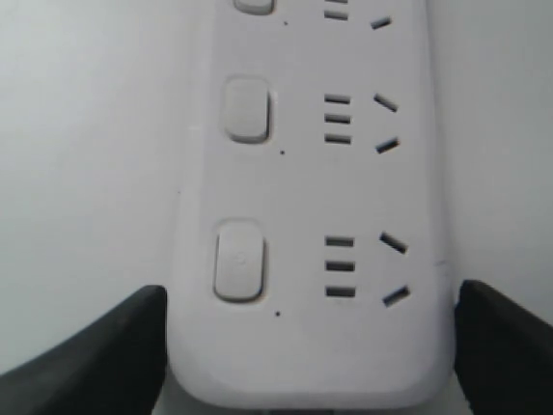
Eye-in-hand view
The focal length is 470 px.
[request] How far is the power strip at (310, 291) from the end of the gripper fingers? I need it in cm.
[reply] 1.3 centimetres
